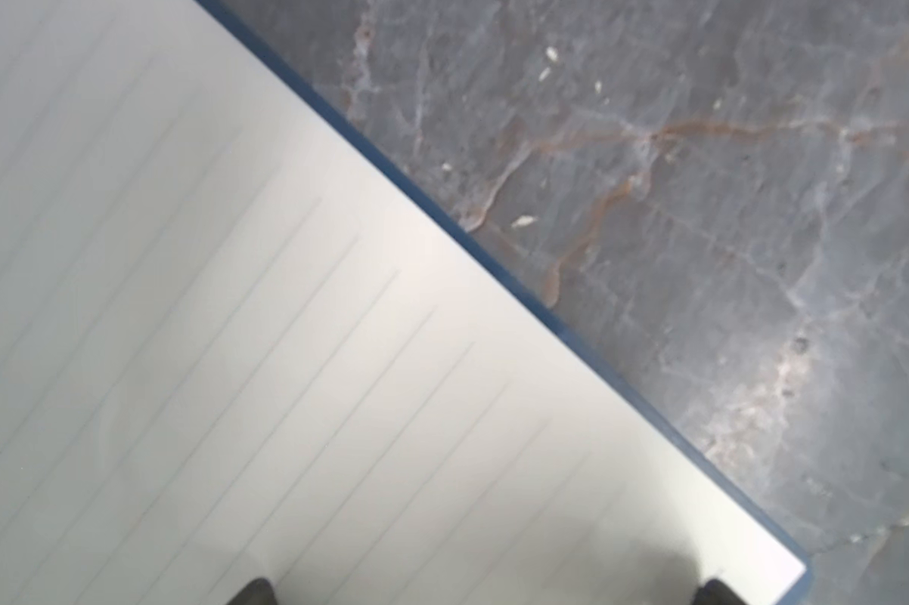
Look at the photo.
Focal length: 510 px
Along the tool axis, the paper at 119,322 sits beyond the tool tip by 2.0 cm.
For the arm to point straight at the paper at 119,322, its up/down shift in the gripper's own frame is 4.4 cm up.
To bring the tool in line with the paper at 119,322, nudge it left.
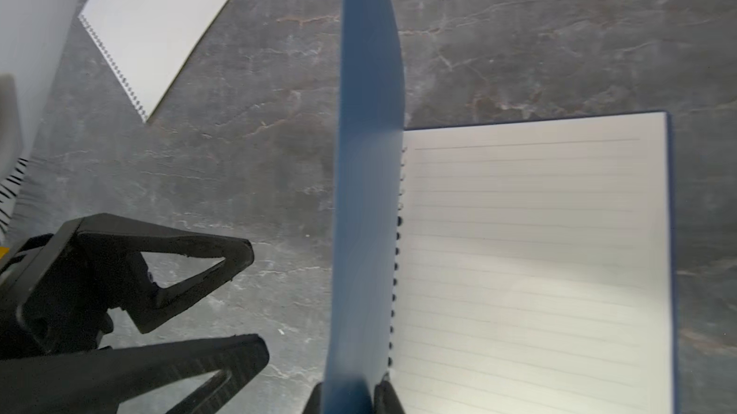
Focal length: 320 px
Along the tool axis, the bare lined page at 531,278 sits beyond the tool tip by 8.4 cm.
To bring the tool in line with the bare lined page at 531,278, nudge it right.
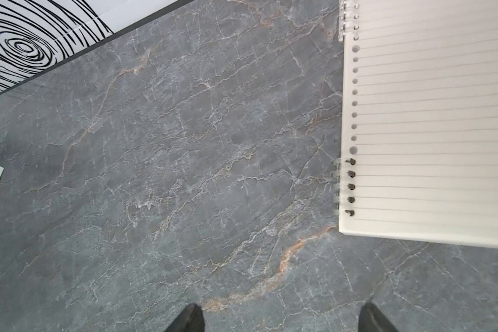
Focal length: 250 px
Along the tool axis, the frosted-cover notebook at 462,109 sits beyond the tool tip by 12.1 cm.
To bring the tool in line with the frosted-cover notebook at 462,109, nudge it right.
